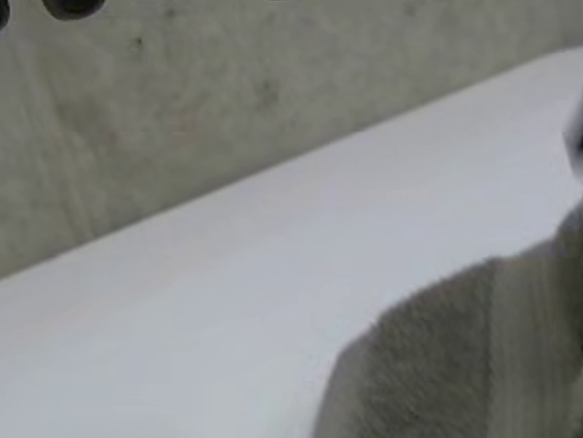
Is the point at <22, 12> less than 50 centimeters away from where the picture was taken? No
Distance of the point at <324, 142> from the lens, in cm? 80.2 centimeters
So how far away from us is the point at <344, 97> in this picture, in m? 0.808 meters
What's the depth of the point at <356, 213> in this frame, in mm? 595 millimeters
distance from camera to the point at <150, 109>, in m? 0.694 meters
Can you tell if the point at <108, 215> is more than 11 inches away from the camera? Yes
